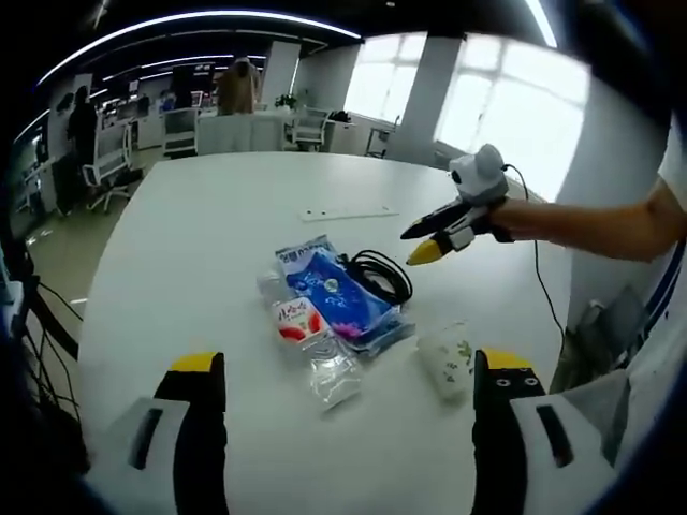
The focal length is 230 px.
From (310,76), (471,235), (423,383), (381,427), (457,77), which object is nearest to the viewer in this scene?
(381,427)

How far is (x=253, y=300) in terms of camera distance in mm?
282

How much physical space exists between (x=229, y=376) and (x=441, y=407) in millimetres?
248

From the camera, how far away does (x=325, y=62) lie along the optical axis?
4041 millimetres

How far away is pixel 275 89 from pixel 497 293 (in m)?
6.118

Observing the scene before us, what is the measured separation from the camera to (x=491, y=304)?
15.39 inches

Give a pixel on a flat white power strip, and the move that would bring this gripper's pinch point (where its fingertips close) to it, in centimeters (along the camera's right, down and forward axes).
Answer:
(349, 214), offset (0.2, -14.9, 42.0)

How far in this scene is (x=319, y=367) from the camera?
0.652ft

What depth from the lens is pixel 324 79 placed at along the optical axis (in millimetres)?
4221

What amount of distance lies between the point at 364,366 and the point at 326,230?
292 mm

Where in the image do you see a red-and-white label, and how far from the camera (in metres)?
[298,318], 0.217 metres

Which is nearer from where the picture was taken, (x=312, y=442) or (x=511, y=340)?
(x=312, y=442)

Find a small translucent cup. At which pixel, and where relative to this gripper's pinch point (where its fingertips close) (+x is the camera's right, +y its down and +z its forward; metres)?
[449, 359], offset (0.114, 0.068, 0.092)

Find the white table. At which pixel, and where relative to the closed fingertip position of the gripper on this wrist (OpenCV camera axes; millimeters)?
(193, 258), offset (-254, -45, 184)

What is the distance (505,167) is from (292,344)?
1.110ft

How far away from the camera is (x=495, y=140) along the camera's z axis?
1.921 m

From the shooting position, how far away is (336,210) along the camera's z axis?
54.5cm

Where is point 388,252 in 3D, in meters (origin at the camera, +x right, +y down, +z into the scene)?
(0.077, -0.004, 0.451)

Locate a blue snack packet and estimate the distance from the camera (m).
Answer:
(338, 295), 0.287 m

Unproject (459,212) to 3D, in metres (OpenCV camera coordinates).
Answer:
(0.171, -0.065, 0.318)

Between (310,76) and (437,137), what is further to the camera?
(310,76)

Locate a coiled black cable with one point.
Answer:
(381, 274)

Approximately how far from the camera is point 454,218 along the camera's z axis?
32.8 centimetres
